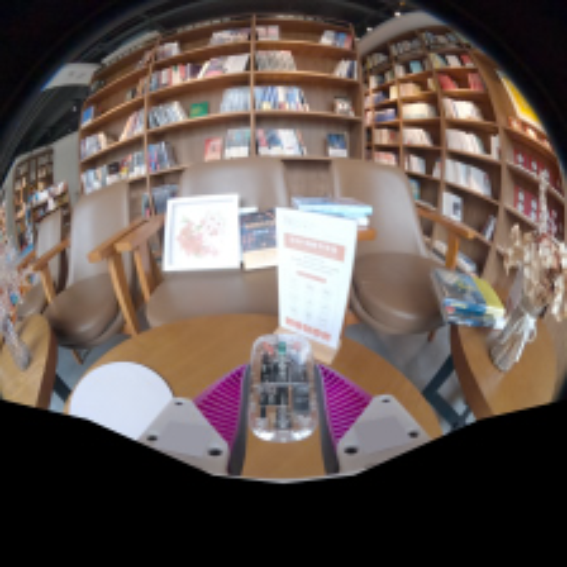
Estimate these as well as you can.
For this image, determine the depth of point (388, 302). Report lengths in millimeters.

622

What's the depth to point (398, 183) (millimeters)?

900

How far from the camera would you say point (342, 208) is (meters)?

0.587

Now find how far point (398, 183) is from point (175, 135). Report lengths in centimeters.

182.5

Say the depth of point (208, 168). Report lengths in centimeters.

81.5

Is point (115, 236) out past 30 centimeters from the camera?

yes

